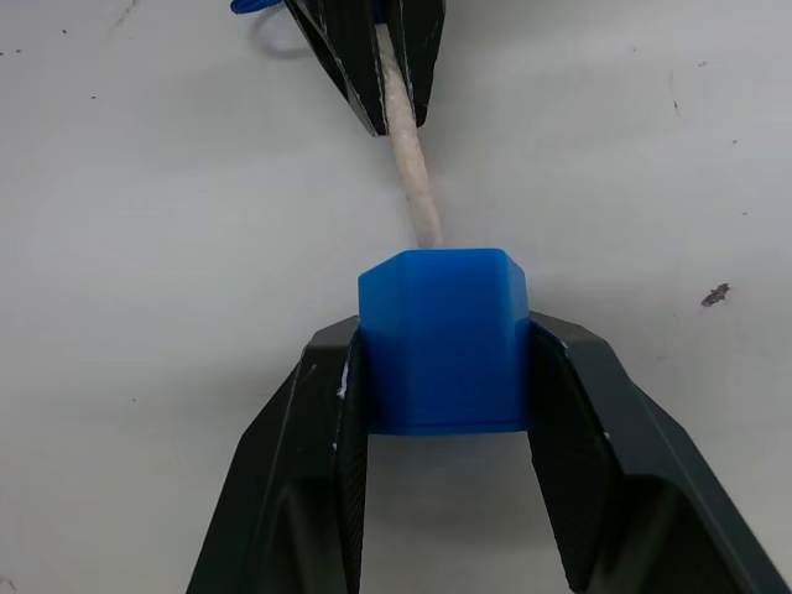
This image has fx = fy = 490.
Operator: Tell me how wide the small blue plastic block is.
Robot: 2.7 cm
